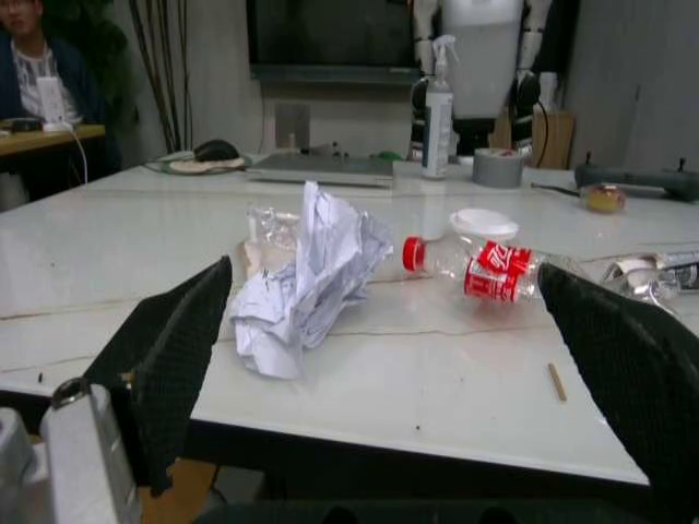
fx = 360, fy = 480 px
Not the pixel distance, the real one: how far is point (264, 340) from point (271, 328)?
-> 0.4 in
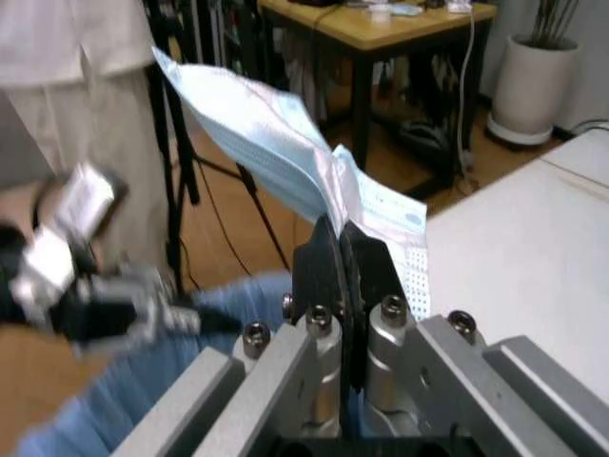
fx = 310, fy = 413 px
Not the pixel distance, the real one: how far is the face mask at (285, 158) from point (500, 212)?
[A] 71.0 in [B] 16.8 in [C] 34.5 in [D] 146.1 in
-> [B]
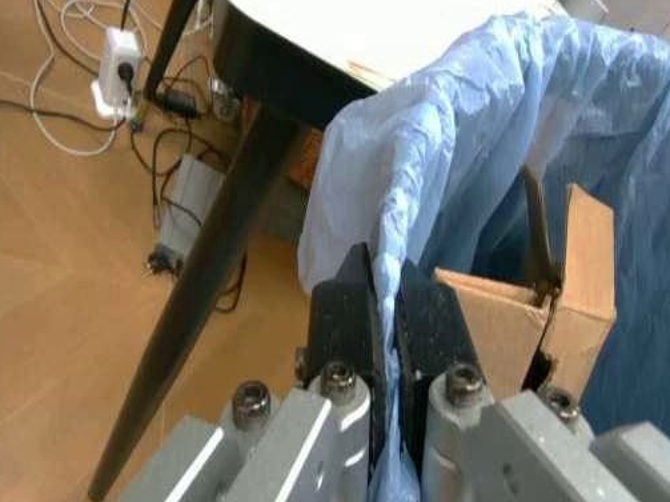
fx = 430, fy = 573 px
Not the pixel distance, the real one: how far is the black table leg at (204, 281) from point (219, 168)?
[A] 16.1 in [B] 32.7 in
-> [B]
